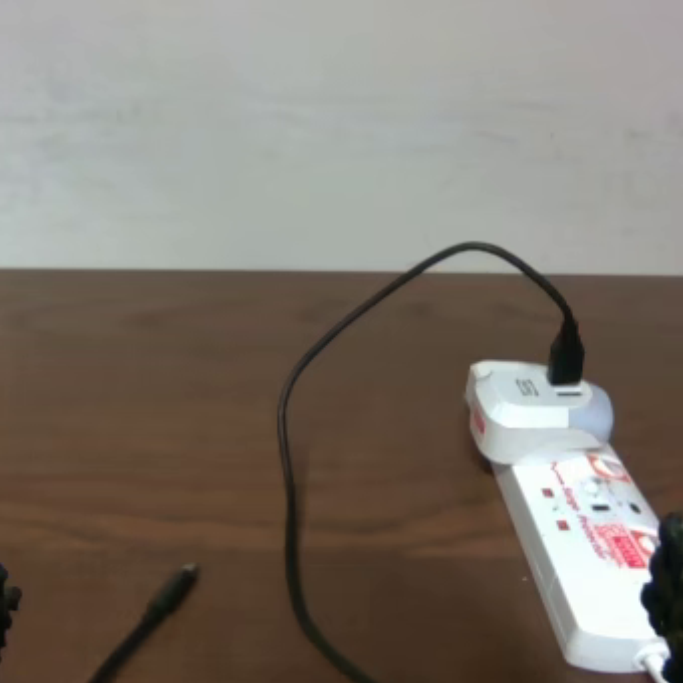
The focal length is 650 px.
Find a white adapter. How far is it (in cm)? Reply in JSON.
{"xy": [583, 519], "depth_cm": 28.7}
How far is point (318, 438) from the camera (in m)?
0.39
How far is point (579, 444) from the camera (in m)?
0.32
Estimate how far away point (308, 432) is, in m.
0.40
